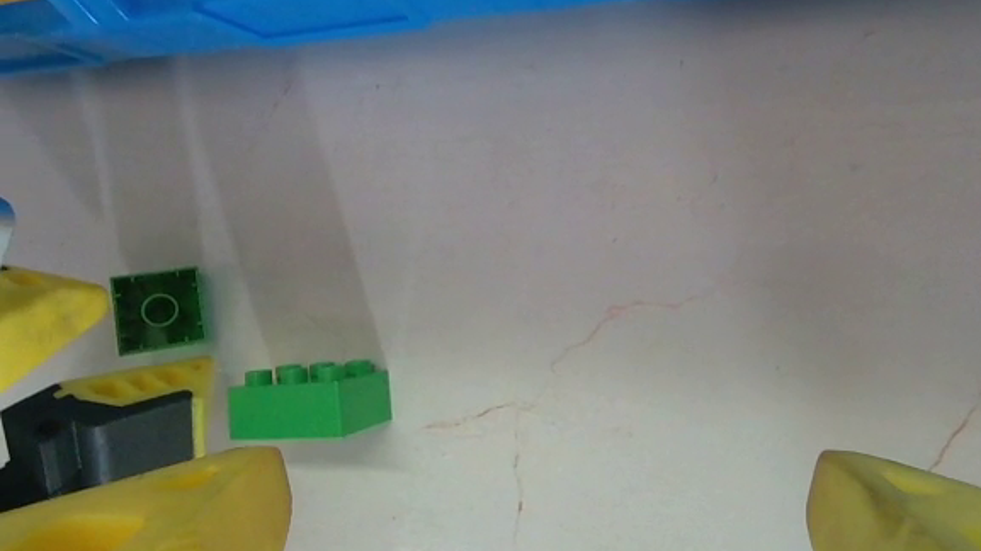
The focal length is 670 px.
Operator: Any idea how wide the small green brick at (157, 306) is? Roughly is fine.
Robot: 3 cm
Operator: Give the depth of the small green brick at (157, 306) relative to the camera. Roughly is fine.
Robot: 27 cm
